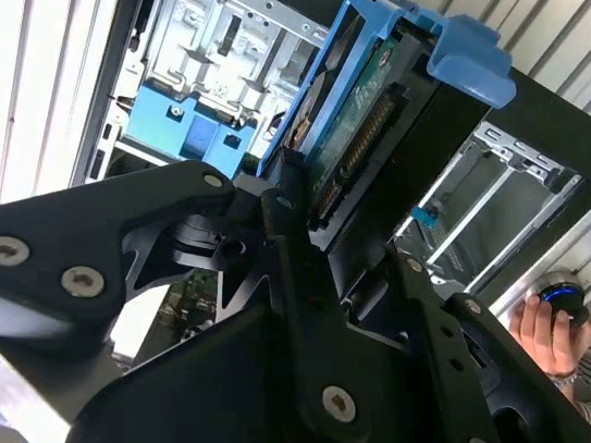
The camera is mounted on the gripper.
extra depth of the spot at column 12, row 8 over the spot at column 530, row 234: 7.1 cm
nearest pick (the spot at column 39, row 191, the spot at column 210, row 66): The spot at column 210, row 66
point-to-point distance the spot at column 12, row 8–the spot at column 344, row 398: 50.8 cm
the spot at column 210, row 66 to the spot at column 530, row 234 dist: 27.6 cm
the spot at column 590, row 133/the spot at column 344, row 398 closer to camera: The spot at column 344, row 398
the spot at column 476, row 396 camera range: 8.0 cm
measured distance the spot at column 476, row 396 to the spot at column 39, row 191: 57.8 cm
